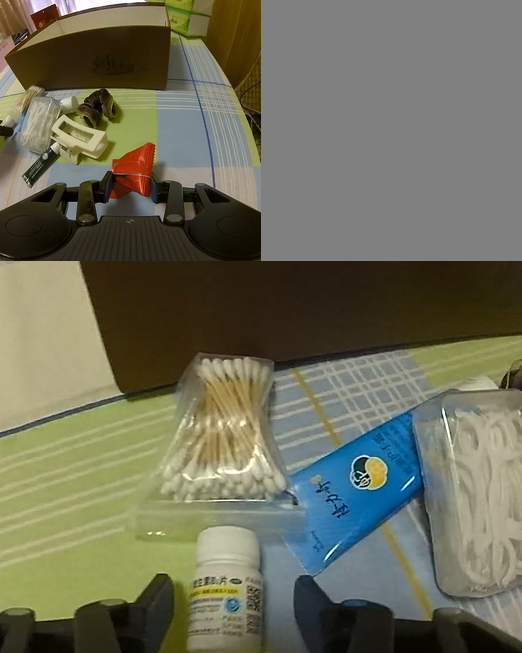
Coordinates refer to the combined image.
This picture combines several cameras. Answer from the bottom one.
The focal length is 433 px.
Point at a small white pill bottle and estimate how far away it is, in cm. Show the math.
Position in the image: (224, 592)
Edge pixels: (189, 591), (264, 592)
Size in the image = sqrt((264 - 189)**2 + (592 - 591)**2) = 75 px
Physical size ~ 2.7 cm
Distance from the camera = focal length * physical size / size in the image = 433 * 2.7 / 75 = 15.6 cm
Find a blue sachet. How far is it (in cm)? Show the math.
Position in the image: (355, 490)
Edge pixels: (329, 454), (383, 522)
Size in the image = sqrt((383 - 329)**2 + (522 - 454)**2) = 87 px
Physical size ~ 4.0 cm
Distance from the camera = focal length * physical size / size in the image = 433 * 4.0 / 87 = 19.9 cm
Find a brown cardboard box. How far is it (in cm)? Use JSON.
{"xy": [320, 264], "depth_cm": 17.3}
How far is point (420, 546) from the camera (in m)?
0.185
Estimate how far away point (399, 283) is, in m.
0.193
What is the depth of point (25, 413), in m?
0.217
